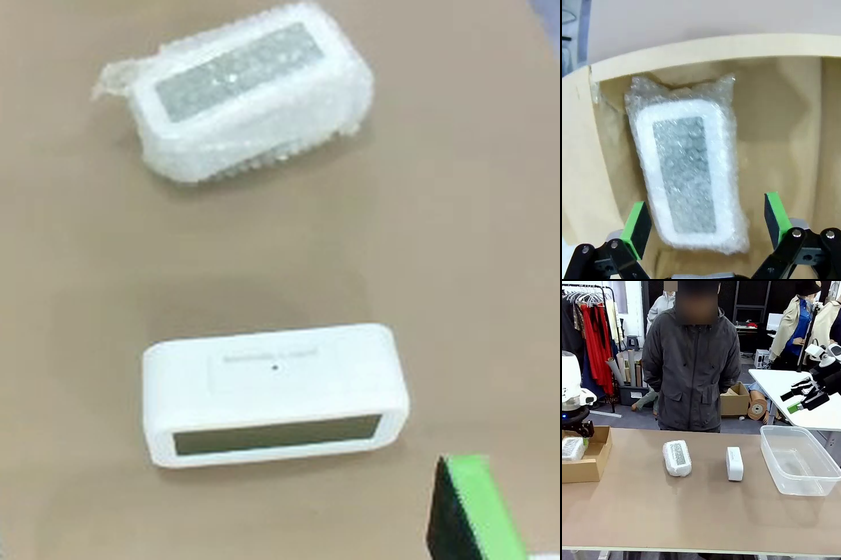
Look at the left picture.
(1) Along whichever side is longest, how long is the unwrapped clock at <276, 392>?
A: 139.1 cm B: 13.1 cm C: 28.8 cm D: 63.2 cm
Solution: B: 13.1 cm
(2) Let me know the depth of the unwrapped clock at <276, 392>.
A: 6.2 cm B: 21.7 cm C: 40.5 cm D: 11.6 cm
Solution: C: 40.5 cm
